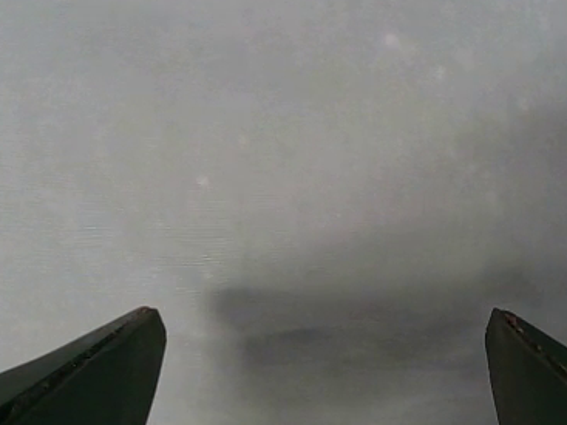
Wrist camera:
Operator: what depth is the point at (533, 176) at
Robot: 141 mm
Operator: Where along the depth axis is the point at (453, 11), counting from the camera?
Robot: 140 mm
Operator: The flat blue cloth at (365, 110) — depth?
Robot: 152 mm
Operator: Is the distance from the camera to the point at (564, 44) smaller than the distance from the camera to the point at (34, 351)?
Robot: Yes
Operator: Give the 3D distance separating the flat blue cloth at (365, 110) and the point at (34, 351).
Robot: 134 mm
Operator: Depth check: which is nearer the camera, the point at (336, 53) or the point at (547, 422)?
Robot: The point at (547, 422)
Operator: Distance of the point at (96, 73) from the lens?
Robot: 174 mm
